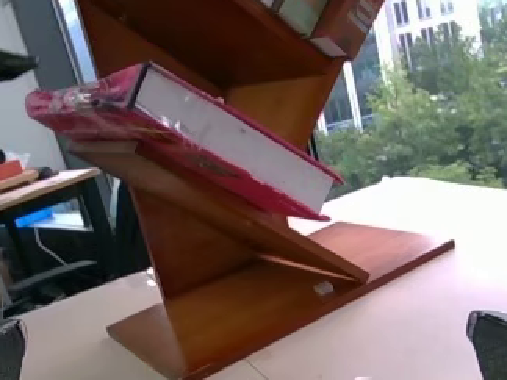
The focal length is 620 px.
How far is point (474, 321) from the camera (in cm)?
10.2
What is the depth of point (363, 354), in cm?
41.8
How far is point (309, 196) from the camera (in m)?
0.394
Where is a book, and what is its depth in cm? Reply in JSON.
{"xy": [140, 111], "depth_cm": 34.1}
